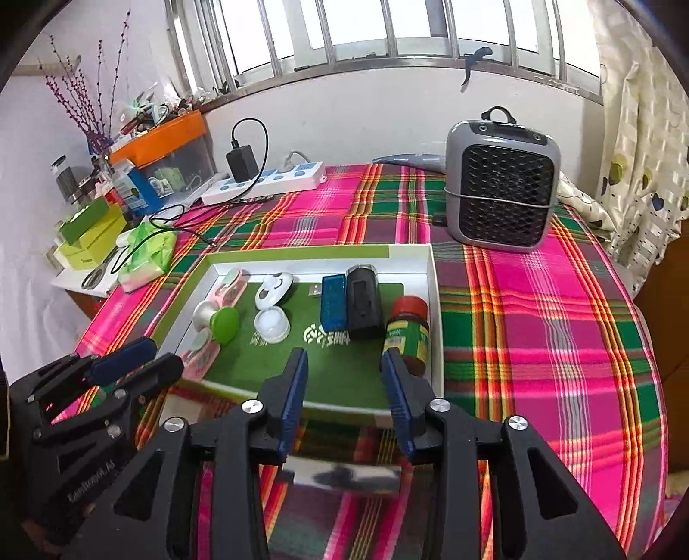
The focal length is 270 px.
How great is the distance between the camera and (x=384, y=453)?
0.142 metres

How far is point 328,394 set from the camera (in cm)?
17.7

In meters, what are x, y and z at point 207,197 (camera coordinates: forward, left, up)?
(0.463, 0.272, 0.186)

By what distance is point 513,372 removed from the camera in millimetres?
159

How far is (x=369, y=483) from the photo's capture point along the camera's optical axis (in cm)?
12.6

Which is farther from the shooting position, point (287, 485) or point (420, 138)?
point (420, 138)

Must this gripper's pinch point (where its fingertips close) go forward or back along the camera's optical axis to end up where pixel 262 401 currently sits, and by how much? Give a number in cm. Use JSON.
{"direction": "back", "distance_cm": 4.5}

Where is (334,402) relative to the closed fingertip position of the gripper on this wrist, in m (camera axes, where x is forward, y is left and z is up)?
(0.043, 0.007, -0.041)

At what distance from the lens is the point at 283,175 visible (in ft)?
1.417

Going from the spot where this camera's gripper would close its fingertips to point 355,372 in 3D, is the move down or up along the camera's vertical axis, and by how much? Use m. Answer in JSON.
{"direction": "down", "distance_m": 0.024}

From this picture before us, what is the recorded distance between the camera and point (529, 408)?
0.449ft

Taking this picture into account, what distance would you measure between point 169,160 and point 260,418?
685mm

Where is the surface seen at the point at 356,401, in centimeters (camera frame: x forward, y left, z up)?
(17.0, -0.9, -7.6)

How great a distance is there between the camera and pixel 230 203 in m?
0.450

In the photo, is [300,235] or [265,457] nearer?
[265,457]

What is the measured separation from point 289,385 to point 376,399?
0.095m

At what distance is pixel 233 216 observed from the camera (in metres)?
0.411

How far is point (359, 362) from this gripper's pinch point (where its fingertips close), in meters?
0.065

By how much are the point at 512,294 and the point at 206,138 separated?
80.1cm

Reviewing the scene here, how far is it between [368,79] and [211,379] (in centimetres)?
61.3

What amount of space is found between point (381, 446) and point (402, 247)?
0.159m

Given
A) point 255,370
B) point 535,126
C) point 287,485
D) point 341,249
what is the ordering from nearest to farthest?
point 287,485 < point 255,370 < point 341,249 < point 535,126

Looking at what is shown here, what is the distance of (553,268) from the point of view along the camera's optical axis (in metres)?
0.218

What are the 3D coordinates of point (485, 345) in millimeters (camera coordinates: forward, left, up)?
(180, -110, -43)

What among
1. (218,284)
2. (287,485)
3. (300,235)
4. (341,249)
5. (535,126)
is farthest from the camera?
(535,126)

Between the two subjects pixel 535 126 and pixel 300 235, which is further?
pixel 535 126

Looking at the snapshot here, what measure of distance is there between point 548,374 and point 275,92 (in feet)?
2.354
